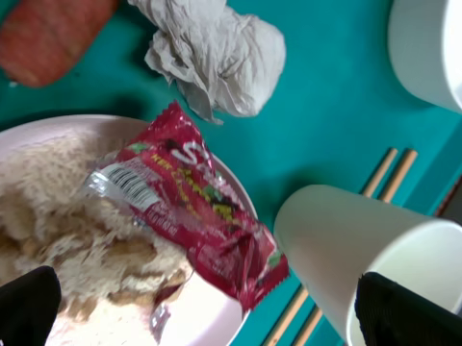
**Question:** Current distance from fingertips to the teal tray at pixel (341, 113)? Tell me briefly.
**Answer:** It's 158 mm.

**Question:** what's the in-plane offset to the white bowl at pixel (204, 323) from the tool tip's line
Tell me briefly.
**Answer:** I'd say 2 mm to the left and 108 mm down.

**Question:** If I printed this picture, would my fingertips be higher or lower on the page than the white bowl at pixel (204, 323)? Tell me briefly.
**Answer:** The fingertips are higher in the picture.

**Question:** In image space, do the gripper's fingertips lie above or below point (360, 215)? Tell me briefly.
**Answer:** The gripper's fingertips appear below point (360, 215) in the image.

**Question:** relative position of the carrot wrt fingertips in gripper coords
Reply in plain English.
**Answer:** 60 mm to the left, 70 mm up and 59 mm forward to reach the carrot.

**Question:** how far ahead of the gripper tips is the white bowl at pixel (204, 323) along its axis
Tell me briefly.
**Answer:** Roughly 71 mm ahead of the tips.

